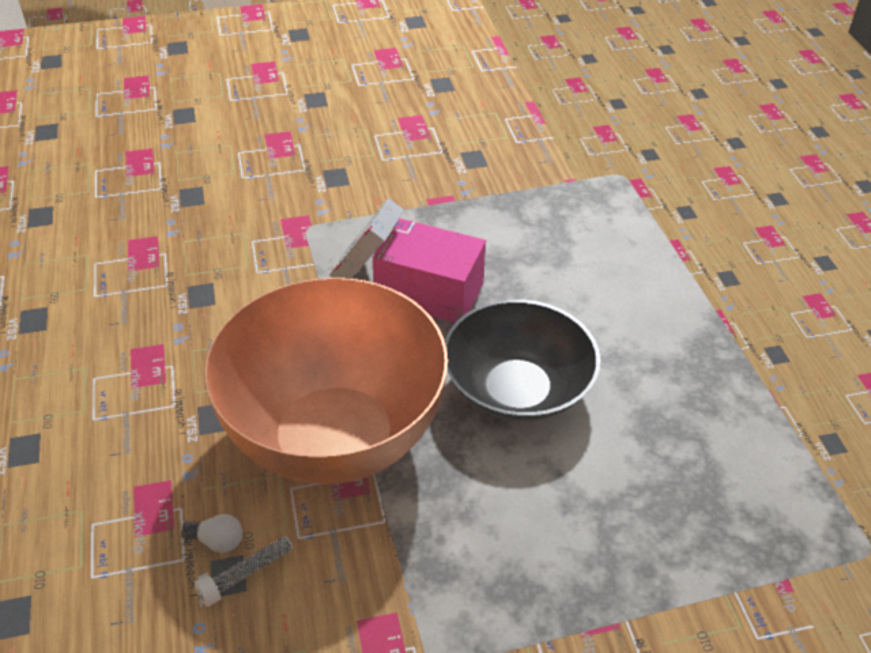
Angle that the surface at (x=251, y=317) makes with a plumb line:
6°
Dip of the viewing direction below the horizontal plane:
46°
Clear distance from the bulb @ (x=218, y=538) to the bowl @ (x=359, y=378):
5 centimeters
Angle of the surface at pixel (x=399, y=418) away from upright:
48°
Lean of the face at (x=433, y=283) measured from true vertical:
0°
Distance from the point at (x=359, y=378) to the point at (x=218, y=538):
24 centimeters
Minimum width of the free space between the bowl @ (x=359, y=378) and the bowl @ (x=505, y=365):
2 centimeters
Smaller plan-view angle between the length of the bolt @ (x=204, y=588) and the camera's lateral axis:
37°
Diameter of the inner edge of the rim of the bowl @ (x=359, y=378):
22 centimeters
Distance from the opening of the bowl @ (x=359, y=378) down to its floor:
11 centimeters
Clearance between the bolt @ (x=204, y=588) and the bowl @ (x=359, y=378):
5 centimeters
